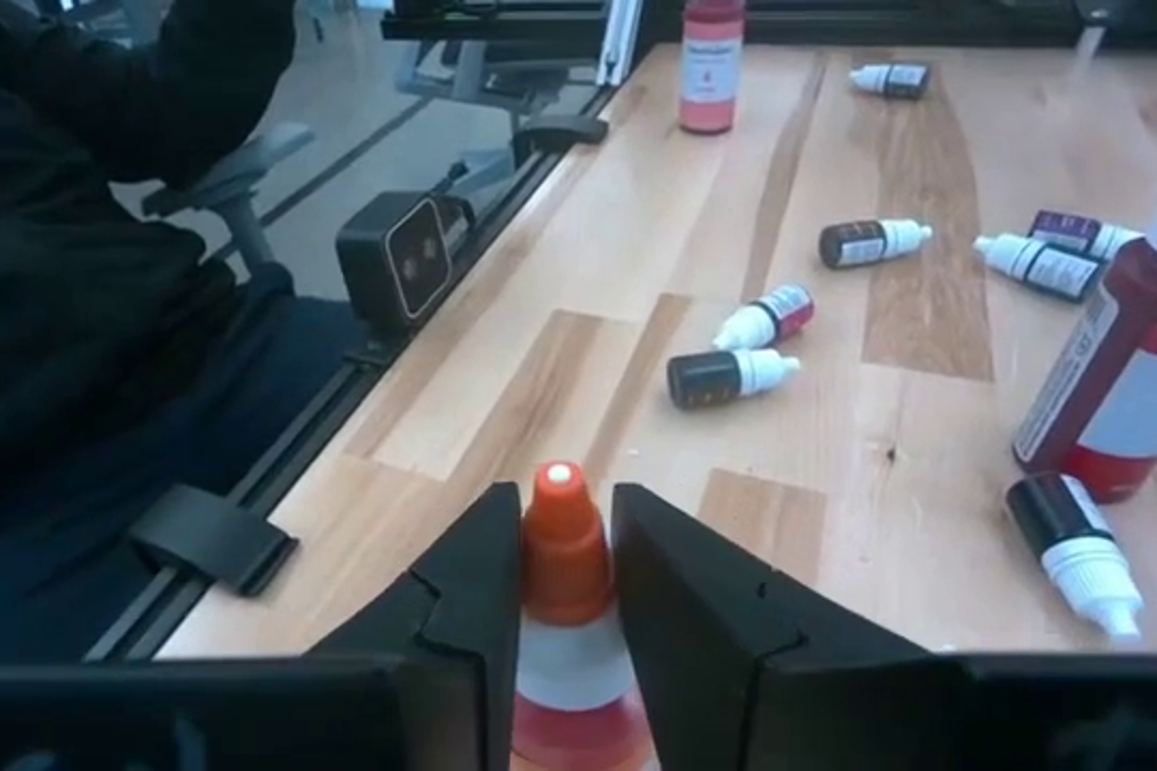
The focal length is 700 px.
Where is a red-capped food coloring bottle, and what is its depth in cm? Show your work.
Location: (714, 46)
Endpoints: (683, 64), (738, 68)
Size in the image = √((738 − 683)² + (68 − 64)²) = 55 px
True size ≈ 3.4 cm
Distance = focal length × true size ÷ size in the image = 700 × 3.4 ÷ 55 = 43.3 cm
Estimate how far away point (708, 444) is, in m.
0.252
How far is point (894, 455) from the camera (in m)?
0.240
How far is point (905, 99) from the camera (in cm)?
46.2
